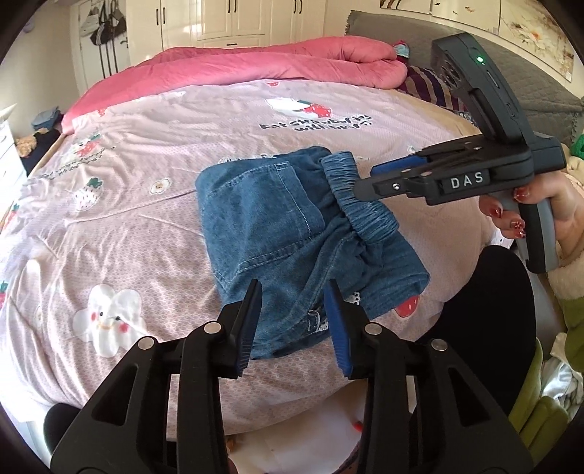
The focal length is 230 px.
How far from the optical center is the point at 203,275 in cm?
19.3

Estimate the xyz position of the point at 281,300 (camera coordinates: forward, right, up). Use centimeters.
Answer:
(14.4, -0.6, -4.5)

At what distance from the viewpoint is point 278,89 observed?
564 mm

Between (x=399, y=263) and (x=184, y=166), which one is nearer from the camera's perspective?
(x=399, y=263)

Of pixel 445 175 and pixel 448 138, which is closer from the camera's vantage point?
pixel 445 175

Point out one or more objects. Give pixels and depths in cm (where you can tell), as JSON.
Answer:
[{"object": "pink duvet", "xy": [256, 62], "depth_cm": 60.2}, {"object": "blue denim pants", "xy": [292, 233], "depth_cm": 16.2}, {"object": "pink strawberry bedsheet", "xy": [128, 219], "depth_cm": 23.1}, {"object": "dark round seat", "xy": [485, 310]}]

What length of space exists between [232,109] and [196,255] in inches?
15.49

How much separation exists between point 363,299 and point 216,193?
0.159m

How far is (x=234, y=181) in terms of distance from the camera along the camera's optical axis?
20.1cm

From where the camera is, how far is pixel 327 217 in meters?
0.174

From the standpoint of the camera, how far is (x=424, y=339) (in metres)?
0.222

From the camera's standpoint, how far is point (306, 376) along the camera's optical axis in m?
0.163

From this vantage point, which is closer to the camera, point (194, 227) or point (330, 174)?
point (330, 174)

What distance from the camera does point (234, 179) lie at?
0.203 m

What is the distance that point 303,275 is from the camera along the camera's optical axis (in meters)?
0.150

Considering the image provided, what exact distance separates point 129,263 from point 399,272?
267 millimetres

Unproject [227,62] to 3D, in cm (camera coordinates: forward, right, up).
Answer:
(58.1, -22.0, 57.9)

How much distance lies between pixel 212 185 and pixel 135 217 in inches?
4.95
